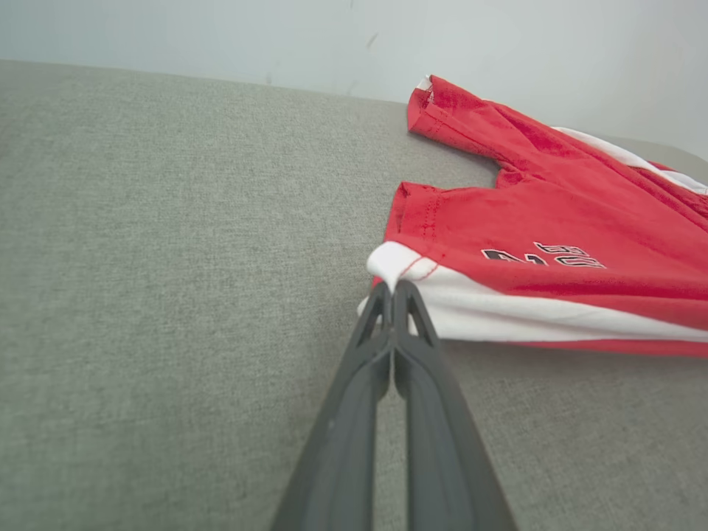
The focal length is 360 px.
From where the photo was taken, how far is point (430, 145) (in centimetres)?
25.4

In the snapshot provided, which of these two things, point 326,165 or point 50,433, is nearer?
point 50,433

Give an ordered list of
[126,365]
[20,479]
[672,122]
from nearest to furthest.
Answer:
1. [20,479]
2. [126,365]
3. [672,122]

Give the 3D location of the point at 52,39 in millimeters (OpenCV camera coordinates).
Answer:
(-290, -218, 352)

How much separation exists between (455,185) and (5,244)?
0.212 metres

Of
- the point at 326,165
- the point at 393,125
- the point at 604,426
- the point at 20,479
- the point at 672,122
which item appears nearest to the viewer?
the point at 20,479

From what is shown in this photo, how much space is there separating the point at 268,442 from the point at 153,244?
89 mm

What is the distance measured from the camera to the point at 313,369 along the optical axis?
0.420ft

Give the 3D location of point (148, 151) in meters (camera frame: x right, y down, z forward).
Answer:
(-0.101, -0.056, 0.185)

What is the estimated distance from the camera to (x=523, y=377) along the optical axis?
0.143m

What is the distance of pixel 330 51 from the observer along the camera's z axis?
42.1 cm

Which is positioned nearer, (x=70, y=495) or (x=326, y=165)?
(x=70, y=495)

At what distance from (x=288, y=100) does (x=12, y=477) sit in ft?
0.807

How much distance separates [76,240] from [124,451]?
3.26 inches

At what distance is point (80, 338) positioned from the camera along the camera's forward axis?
0.120 m

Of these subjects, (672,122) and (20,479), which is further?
(672,122)

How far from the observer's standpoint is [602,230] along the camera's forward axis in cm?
20.9

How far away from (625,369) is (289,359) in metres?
0.151

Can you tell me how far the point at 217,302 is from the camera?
13.7cm

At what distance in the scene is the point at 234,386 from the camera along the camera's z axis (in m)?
0.120

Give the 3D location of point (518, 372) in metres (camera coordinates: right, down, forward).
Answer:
(0.067, 0.044, 0.143)

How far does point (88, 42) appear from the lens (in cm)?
36.1
